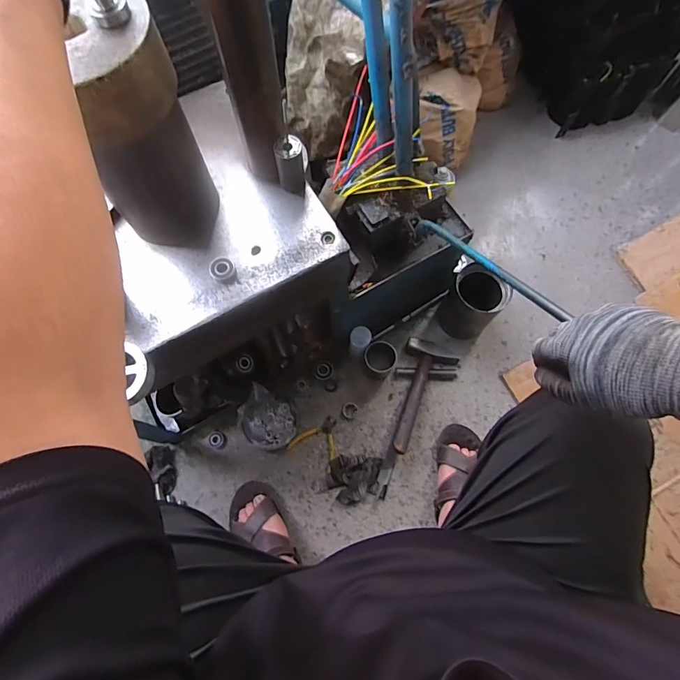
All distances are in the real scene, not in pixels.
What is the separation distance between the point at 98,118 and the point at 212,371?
540mm

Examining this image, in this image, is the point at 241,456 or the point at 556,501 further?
the point at 241,456

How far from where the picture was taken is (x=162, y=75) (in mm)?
407

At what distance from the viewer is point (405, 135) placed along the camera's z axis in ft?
1.942

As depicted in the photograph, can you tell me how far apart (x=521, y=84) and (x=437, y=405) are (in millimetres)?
997

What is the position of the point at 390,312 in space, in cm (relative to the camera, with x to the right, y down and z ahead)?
(11.8, -6.4, 96.6)

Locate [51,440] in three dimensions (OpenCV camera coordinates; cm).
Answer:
(-13.4, 4.6, 19.3)

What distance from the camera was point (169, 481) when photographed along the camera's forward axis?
0.887 metres

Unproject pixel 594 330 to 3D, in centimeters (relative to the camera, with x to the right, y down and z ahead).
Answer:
(21.0, -0.8, 34.4)

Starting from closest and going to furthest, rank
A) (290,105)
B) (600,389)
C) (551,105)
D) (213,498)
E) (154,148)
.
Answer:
(600,389) < (154,148) < (290,105) < (213,498) < (551,105)

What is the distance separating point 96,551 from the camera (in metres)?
0.178

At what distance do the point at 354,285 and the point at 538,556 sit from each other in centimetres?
49.8

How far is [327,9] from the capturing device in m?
0.696

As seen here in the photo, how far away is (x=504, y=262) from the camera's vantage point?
1087mm

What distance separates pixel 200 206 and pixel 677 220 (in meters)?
1.148

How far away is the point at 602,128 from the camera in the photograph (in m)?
1.234

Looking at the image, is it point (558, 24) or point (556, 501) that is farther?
point (558, 24)

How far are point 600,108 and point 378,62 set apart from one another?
3.199 feet

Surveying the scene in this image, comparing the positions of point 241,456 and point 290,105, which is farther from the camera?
point 241,456

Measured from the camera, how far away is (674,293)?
1.003 metres

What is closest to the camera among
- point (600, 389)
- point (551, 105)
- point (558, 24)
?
point (600, 389)

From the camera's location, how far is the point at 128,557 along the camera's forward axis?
0.189 metres

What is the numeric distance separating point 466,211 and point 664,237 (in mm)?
494
